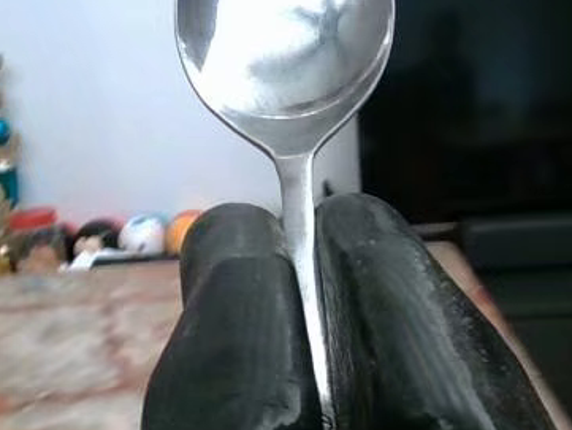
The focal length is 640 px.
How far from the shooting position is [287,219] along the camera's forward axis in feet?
0.343

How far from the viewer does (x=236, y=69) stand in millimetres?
113

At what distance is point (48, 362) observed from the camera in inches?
21.65

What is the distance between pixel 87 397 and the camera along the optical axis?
48.2cm

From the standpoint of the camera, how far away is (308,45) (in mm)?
114

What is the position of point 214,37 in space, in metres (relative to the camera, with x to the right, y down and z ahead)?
(-0.013, -0.031, 0.113)

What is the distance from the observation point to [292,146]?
111 millimetres

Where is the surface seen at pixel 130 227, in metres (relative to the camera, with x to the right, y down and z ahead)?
(-0.339, 0.027, 1.348)

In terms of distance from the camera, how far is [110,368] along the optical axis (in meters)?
0.529

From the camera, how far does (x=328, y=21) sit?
11.4cm

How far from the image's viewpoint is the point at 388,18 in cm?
11.5
